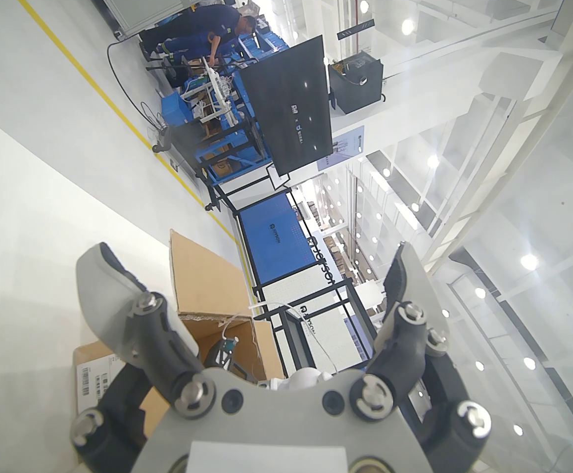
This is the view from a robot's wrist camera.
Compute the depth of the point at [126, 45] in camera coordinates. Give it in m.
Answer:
2.51 m
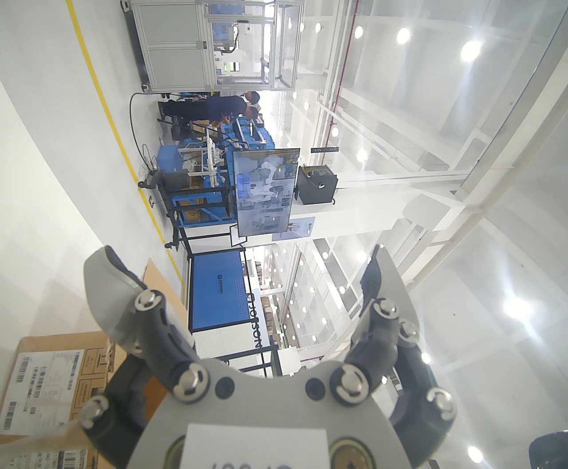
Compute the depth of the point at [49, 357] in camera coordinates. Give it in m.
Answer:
0.28 m
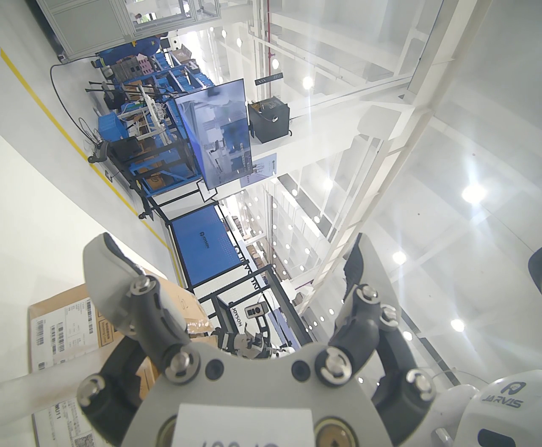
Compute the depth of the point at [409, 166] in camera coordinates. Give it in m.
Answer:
5.59 m
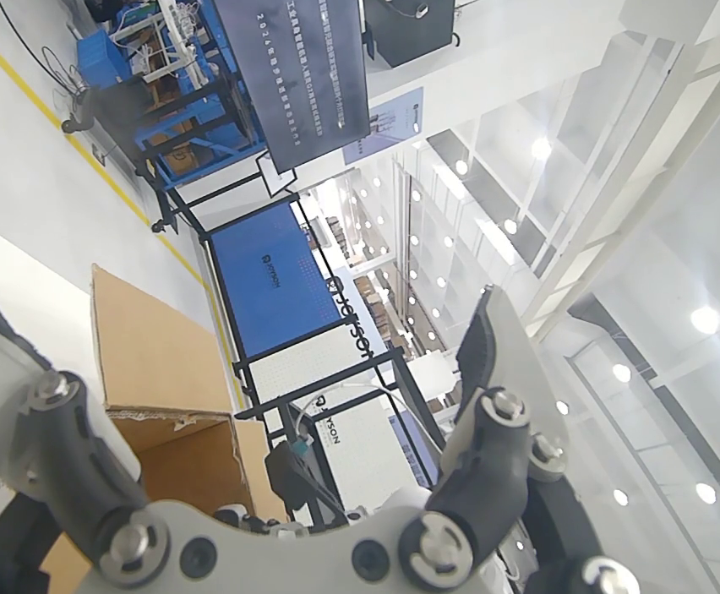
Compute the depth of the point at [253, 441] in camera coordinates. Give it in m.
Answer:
0.61 m
